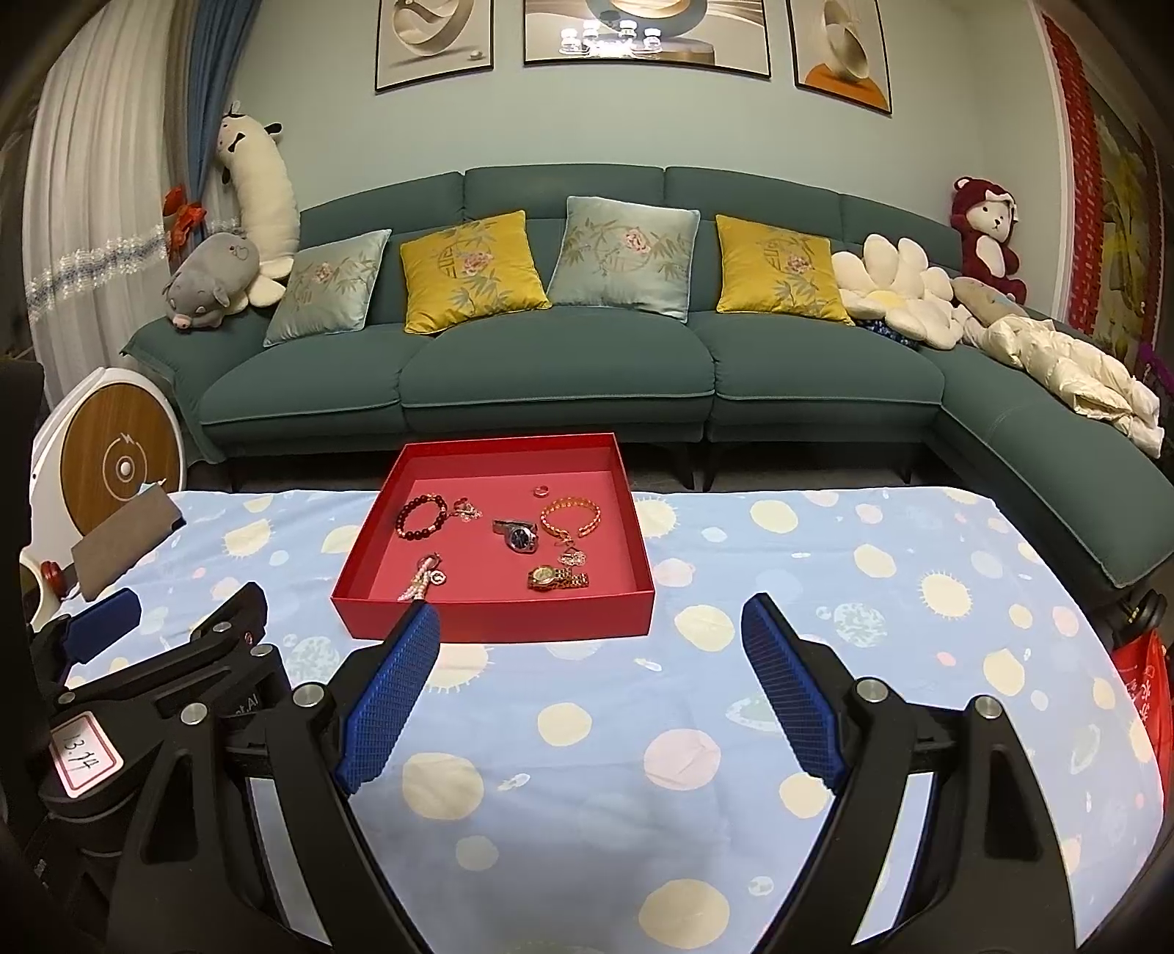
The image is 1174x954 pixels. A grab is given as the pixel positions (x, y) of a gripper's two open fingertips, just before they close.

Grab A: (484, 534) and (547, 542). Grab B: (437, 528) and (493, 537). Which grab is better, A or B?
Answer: A

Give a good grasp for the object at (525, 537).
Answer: [[484, 537], [557, 535]]

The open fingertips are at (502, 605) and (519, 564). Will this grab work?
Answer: No

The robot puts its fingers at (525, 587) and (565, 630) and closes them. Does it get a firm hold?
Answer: No

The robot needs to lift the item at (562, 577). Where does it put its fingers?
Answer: [[529, 563], [568, 601]]

